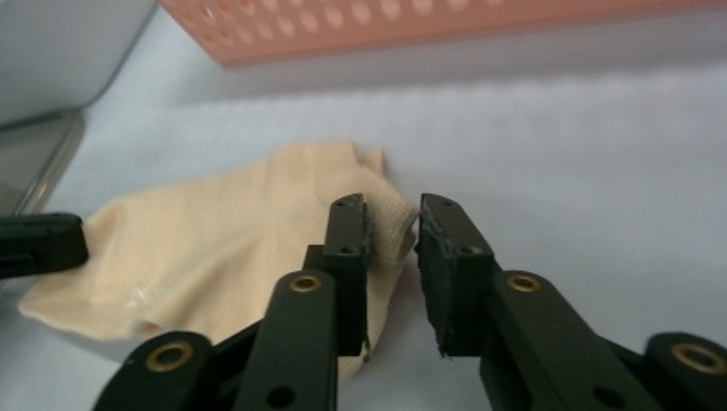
Query: Measured from the camera, is the spot at (333, 268) farther than the sock @ (215, 232)? Return a boolean.
Result: false
Query: Measured from the camera, is the spot at (573, 158) farther than the spot at (647, 261)? Return a boolean.
Result: true
Query: Measured from the camera, is the spot at (710, 214) farther than the spot at (196, 218)? Return a boolean.
Result: false
Query: Measured from the camera, is the spot at (659, 221) farther than the spot at (95, 273)? Return a boolean.
Result: false
Query: Measure how far the spot at (333, 268) and the sock @ (215, 232) are from each other. In m, please.
Result: 0.096 m
Query: Now find how far the spot at (196, 218) is from the spot at (573, 158). In m, please.
Result: 0.152 m
Query: Estimate the distance that separates the spot at (647, 261) and the spot at (710, 214). In m, please.
Result: 0.022 m
Query: Work out how far the spot at (659, 221) is from the spot at (95, 273). In m, please.
Result: 0.224 m
